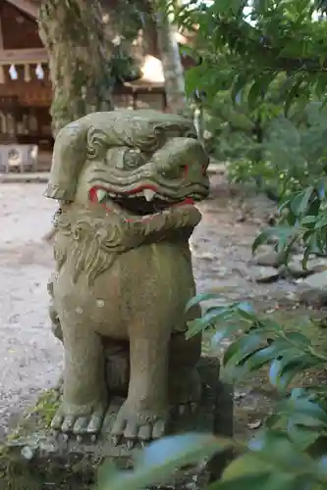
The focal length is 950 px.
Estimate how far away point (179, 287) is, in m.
2.071
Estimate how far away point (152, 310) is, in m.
2.056
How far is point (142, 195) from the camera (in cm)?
198.4
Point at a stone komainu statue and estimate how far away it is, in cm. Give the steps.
Pixel: (125, 269)
Edges: (122, 436), (128, 113)
Span in pixels = sqrt((128 - 122)**2 + (436 - 113)**2) = 323 px
True span ~ 70.0 cm
Depth = focal length * true span / span in pixels = 950 * 70.0 / 323 = 205.9 cm
